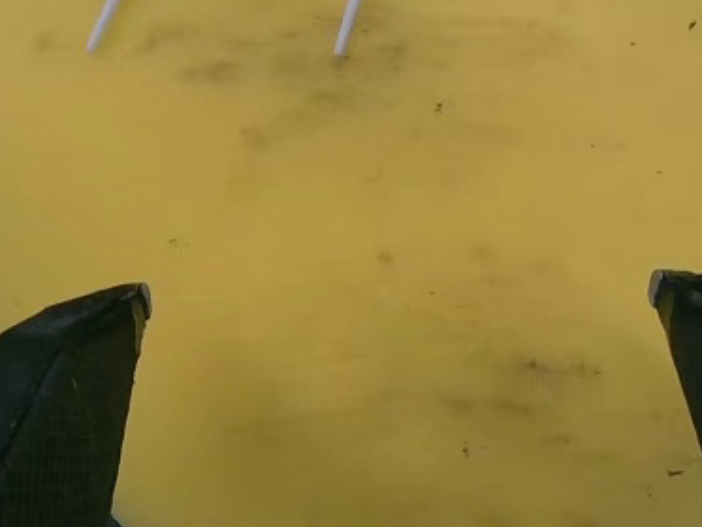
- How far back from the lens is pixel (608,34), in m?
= 0.170
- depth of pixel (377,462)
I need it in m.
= 0.139
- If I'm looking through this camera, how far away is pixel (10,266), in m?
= 0.157
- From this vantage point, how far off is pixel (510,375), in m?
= 0.144
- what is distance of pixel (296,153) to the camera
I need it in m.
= 0.163
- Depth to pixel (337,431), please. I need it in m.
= 0.141
